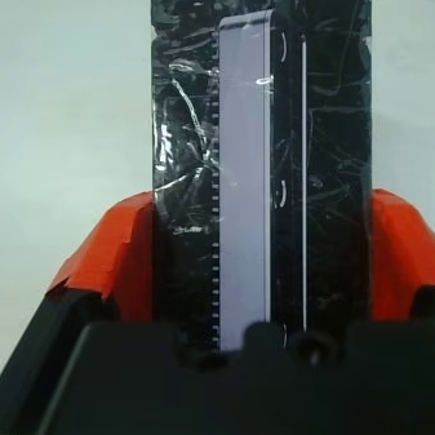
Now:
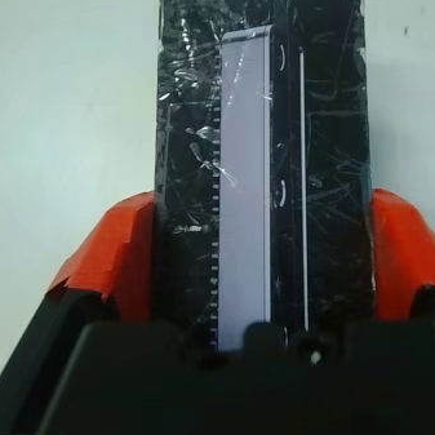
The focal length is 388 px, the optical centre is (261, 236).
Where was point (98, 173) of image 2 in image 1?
[127, 104]
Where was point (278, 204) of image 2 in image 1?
moved
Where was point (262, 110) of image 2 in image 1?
moved
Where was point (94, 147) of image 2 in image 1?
[127, 85]
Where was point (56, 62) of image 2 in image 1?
[102, 16]
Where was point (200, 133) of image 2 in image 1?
moved
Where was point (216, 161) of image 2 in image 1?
moved
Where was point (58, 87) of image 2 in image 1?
[102, 34]
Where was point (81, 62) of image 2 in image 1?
[125, 21]
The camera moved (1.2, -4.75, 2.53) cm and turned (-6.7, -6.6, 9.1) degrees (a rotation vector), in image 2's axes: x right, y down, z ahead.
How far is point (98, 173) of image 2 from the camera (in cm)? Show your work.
Match in image 1: (127, 104)
Lens distortion: small
Corrected for the turn = (127, 104) rotated by (6.7, 6.6, -9.1) degrees = (148, 77)
Parallax in y = 77 − 173 = -96 px
Pixels from centre = 77 − 236 = -159 px
Depth = (focal length × move down − pixels from centre × move ahead) / parallax = (388 × (-4.75) − (-159) × 2.53) / (-96) = (-1843 − (-402.27)) / (-96) = -1440.73 / (-96) = 15.0 cm
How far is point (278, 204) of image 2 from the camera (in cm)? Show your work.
Match in image 1: it moved, so can't triangulate
Depth by eye ≈ 10.8 cm
